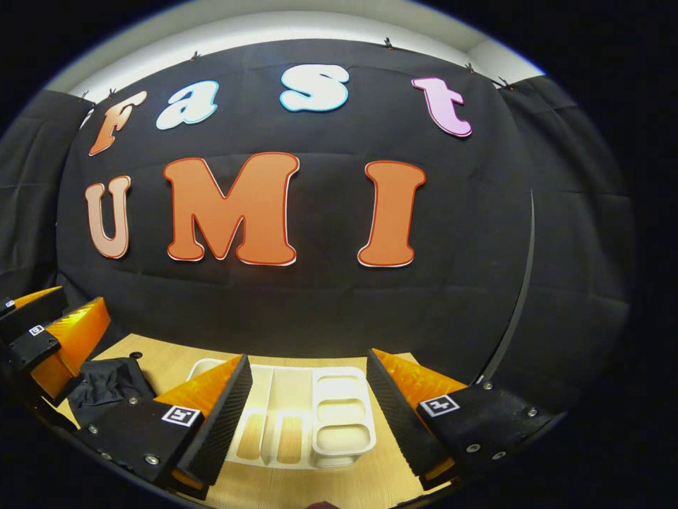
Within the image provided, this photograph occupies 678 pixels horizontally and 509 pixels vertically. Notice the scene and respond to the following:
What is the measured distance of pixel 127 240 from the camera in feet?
1.46

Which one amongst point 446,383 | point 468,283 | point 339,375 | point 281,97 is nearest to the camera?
point 446,383

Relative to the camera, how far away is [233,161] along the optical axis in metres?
0.46

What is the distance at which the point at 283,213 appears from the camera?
506mm

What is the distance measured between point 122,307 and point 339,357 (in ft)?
2.63

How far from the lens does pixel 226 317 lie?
575mm

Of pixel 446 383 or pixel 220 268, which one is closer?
pixel 446 383

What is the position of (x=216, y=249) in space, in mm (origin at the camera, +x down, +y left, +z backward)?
(-15, 300, -502)

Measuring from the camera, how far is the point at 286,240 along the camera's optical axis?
0.53 meters

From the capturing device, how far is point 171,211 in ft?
1.50

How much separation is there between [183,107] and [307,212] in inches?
21.82

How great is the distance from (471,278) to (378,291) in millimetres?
349

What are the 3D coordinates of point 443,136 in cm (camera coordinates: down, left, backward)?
(-39.9, -33.7, -55.2)

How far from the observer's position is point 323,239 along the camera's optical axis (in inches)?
21.52

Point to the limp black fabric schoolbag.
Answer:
[109,385]

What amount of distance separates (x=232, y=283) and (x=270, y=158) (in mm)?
374

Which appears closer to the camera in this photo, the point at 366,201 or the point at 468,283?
the point at 366,201

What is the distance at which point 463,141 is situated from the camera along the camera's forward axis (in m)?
0.57

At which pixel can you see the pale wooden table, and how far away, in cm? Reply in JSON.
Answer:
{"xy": [176, 360], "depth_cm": 50.6}
